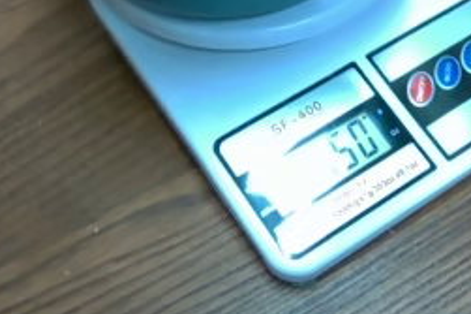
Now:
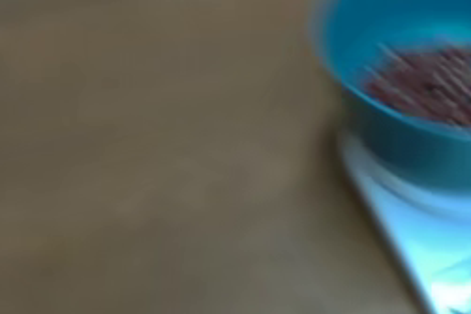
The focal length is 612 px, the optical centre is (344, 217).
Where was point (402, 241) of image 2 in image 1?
[161, 94]
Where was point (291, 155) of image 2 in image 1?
[19, 3]
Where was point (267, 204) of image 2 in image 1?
out of view
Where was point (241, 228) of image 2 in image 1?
out of view
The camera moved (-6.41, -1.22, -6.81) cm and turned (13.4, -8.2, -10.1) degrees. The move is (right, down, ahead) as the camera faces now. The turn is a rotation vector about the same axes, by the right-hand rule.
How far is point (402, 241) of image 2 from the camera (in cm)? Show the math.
Match in image 1: (161, 94)
Lens distortion: small
Without the rotation = (161, 94) rotated by (-13.4, 8.2, 10.1) degrees = (267, 219)
Shift in x = 267 − 402 = -135 px
Pixels from centre = 267 − 344 = -77 px
Depth = (focal length × move right − pixels from centre × move ahead) ÷ shift = (612 × (-6.41) − (-77) × (-6.81)) ÷ (-135) = (-3922.92 − 524.37) ÷ (-135) = -4447.29 ÷ (-135) = 32.9 cm
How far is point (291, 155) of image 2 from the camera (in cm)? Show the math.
Match in image 1: (19, 3)
Lens distortion: small
Without the rotation = (19, 3) rotated by (-13.4, 8.2, 10.1) degrees = (164, 121)
Shift in x = 164 − 291 = -127 px
Pixels from centre = 164 − 344 = -180 px
Depth = (focal length × move right − pixels from centre × move ahead) ÷ shift = (612 × (-6.41) − (-180) × (-6.81)) ÷ (-127) = (-3922.92 − 1225.8) ÷ (-127) = -5148.72 ÷ (-127) = 40.5 cm
